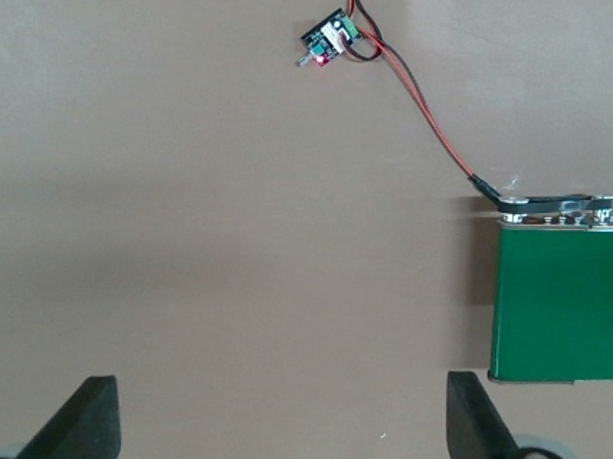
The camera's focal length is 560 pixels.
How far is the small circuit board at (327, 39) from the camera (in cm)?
54.4
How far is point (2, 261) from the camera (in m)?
0.571
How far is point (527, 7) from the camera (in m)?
0.554
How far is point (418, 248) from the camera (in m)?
0.585
